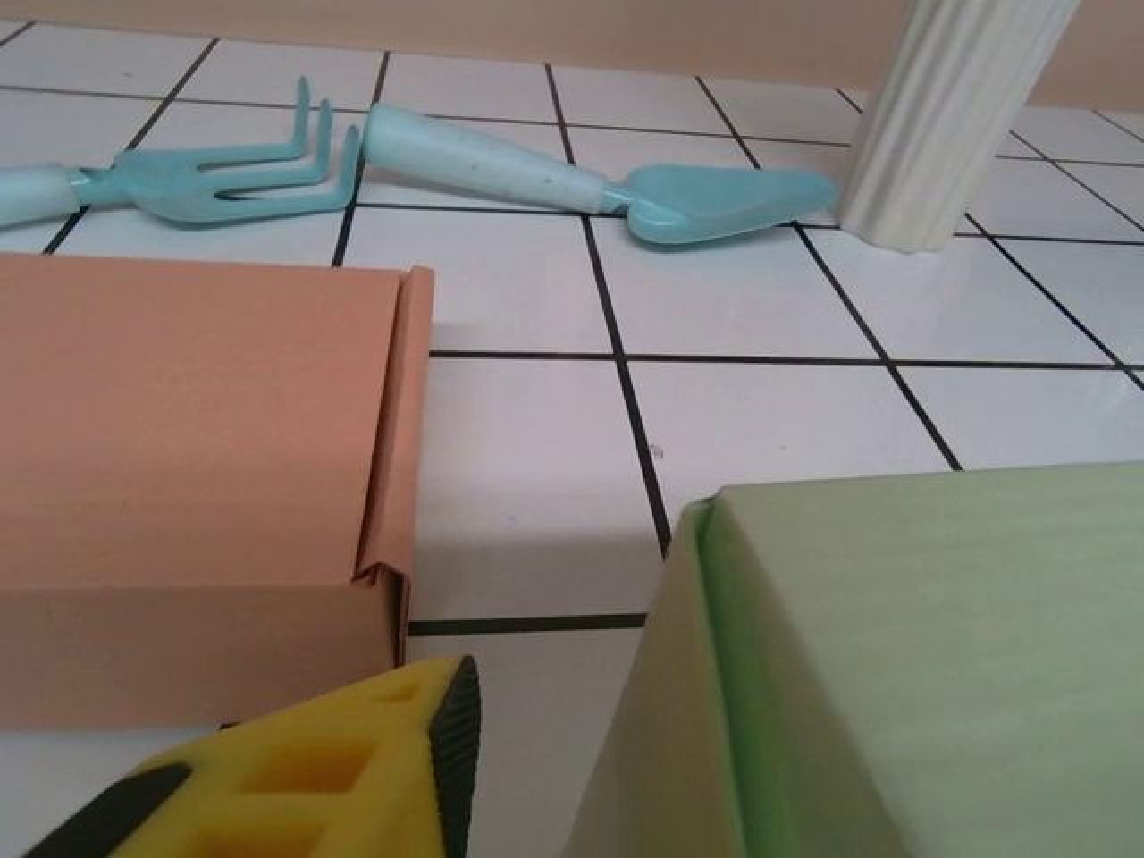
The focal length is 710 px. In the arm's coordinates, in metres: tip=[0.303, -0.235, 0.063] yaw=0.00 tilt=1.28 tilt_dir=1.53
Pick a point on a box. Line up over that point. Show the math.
Box: at (211, 419)
Where the gripper would land: (536, 836)
Offset right in the image ≈ -0.073 m
Offset up in the image ≈ 0.061 m
Image right, in the arm's axes = (cos(yaw), sin(yaw)) = (cos(0.00), sin(0.00)) = (1.000, 0.000)
Image up, in the arm's axes = (-sin(yaw), cos(yaw)) = (0.000, 1.000)
Move = offset right × image right + offset up × image up = -0.073 × (1.000, 0.000) + 0.061 × (0.000, 1.000) = (-0.073, 0.061) m
New position = tip + move = (0.303, -0.235) + (-0.073, 0.061) = (0.230, -0.174) m
Length of the move = √((-0.073)² + 0.061²) = 0.095 m
Lined up before moving (within 0.02 m)? 0.095 ≥ 0.02, so no
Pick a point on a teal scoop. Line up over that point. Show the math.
Teal scoop: at (676, 204)
Where the gripper would land: (536, 836)
Offset right in the image ≈ 0.051 m
Offset up in the image ≈ 0.250 m
Image right, in the arm's axes = (cos(yaw), sin(yaw)) = (cos(0.00), sin(0.00)) = (1.000, 0.000)
Image up, in the arm's axes = (-sin(yaw), cos(yaw)) = (0.000, 1.000)
Move = offset right × image right + offset up × image up = 0.051 × (1.000, 0.000) + 0.250 × (0.000, 1.000) = (0.051, 0.250) m
New position = tip + move = (0.303, -0.235) + (0.051, 0.250) = (0.354, 0.015) m
Length of the move = √(0.051² + 0.250²) = 0.255 m
Lined up before moving (within 0.02 m)? 0.255 ≥ 0.02, so no
